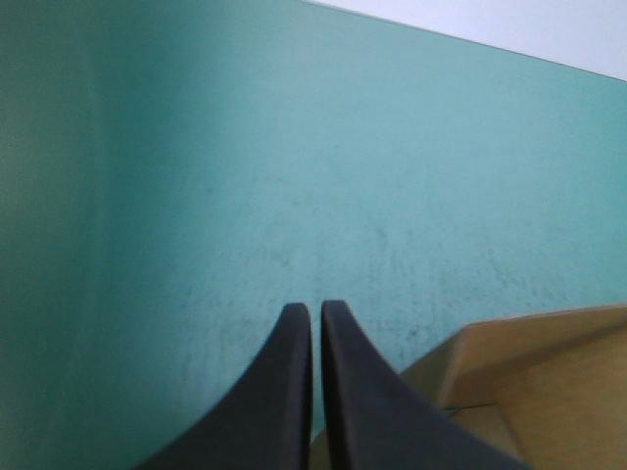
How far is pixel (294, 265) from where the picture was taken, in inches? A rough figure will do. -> 15
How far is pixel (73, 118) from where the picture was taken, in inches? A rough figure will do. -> 15
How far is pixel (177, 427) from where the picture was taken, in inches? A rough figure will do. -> 12
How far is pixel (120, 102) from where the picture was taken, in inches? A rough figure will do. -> 16
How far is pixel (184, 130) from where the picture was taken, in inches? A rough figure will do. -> 16
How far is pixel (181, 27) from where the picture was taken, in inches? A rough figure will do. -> 18
